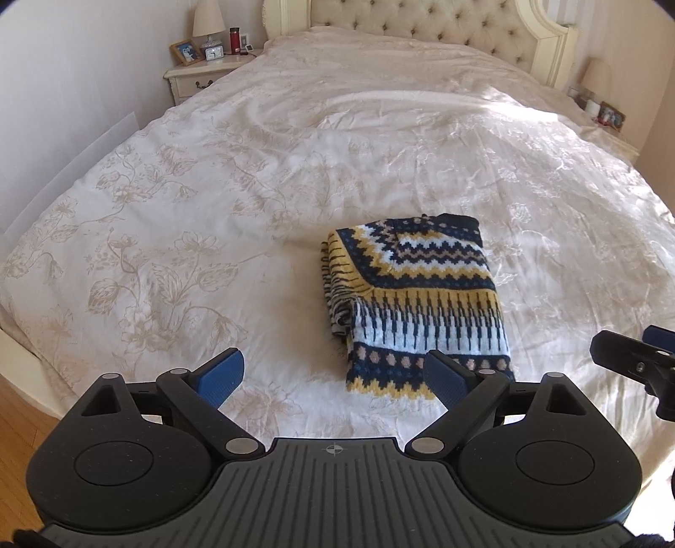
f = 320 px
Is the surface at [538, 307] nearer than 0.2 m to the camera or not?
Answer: nope
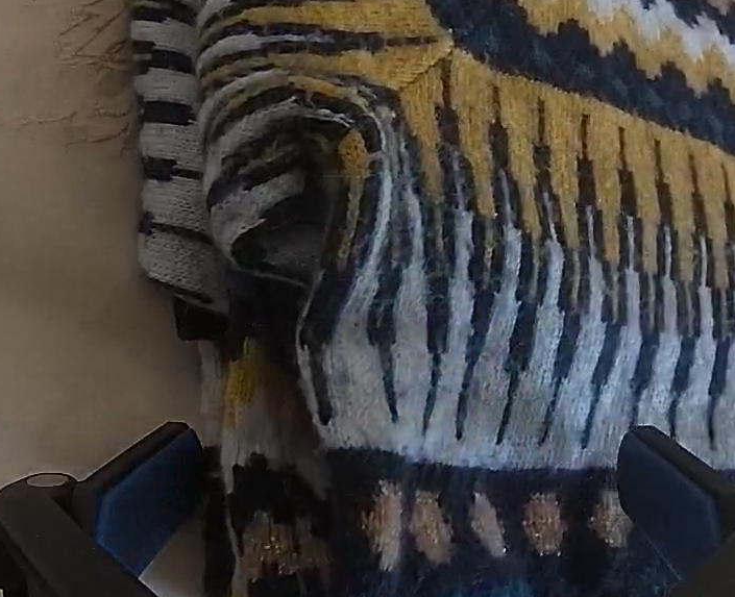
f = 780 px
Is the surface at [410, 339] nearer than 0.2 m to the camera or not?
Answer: yep
